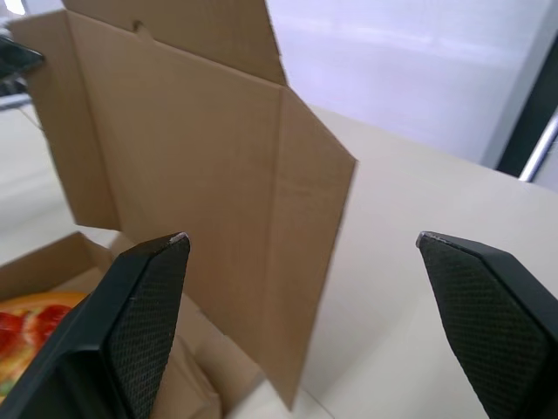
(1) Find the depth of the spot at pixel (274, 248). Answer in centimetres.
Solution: 15.9 centimetres
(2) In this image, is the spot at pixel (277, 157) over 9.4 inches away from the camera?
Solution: no
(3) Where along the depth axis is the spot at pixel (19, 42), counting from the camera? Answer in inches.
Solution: 8.7 inches
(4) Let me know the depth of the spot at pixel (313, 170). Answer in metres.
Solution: 0.122 metres
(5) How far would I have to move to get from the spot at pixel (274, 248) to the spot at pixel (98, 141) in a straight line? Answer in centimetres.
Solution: 19.5 centimetres
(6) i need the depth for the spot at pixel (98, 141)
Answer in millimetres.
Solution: 272 millimetres
